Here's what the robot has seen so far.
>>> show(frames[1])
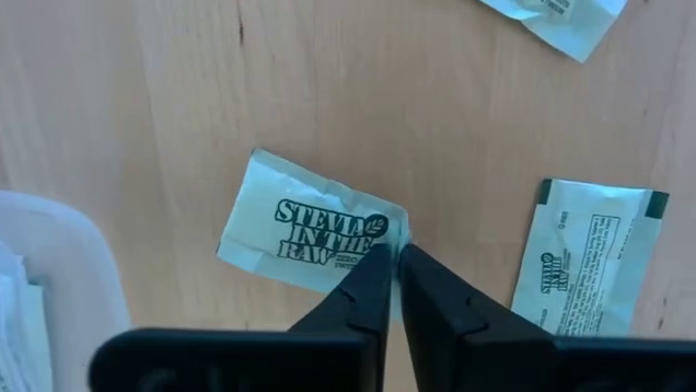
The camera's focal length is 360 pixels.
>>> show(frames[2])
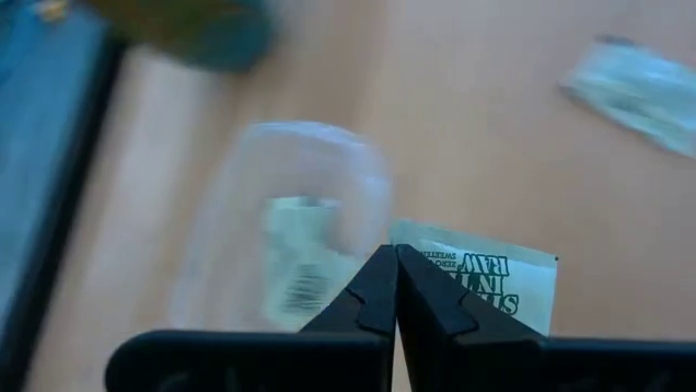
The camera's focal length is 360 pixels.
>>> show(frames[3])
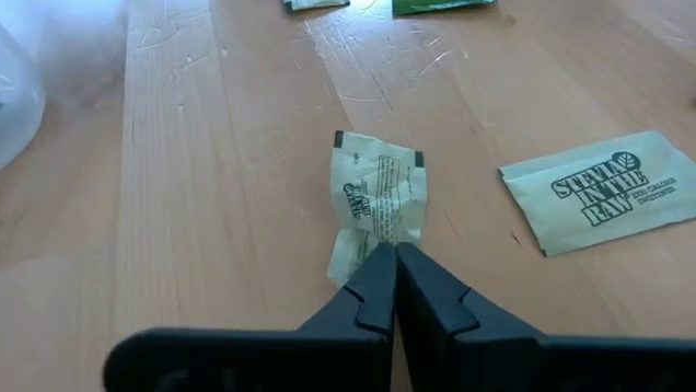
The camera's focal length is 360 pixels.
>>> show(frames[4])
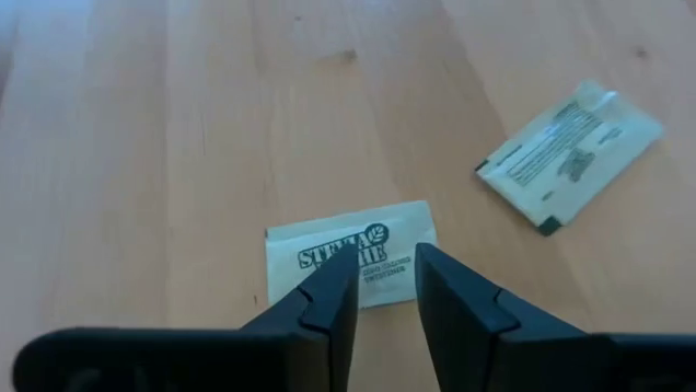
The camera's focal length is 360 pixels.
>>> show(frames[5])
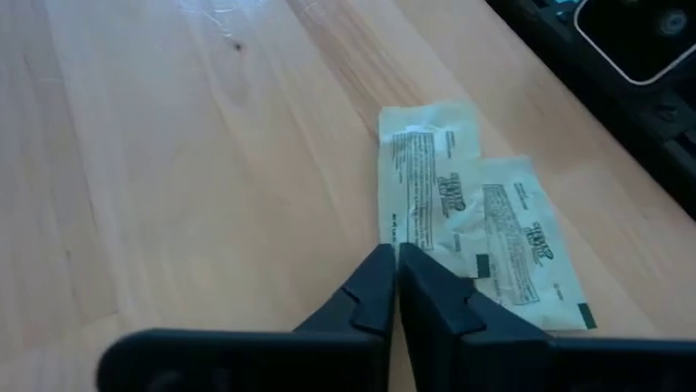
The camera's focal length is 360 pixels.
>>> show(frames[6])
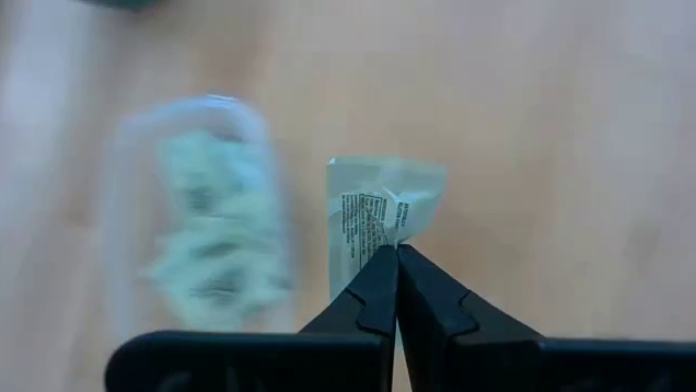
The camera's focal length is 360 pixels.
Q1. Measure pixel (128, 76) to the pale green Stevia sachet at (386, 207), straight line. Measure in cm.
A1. 23.1

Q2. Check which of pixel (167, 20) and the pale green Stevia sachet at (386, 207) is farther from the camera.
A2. pixel (167, 20)

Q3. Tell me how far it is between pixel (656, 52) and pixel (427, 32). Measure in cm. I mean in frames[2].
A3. 11.8

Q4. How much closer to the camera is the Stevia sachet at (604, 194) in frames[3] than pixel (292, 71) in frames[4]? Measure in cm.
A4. 6.7

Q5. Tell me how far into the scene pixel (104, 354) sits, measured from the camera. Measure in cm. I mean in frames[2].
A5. 26.5

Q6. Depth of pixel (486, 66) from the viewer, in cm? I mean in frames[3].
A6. 13.8

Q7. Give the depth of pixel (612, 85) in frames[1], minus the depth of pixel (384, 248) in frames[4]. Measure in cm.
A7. -4.5

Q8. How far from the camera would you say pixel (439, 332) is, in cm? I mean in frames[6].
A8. 6.1

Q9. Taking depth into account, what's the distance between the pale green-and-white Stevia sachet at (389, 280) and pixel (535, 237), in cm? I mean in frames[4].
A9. 5.3

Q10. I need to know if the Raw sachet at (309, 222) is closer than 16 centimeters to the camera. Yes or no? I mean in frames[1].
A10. Yes

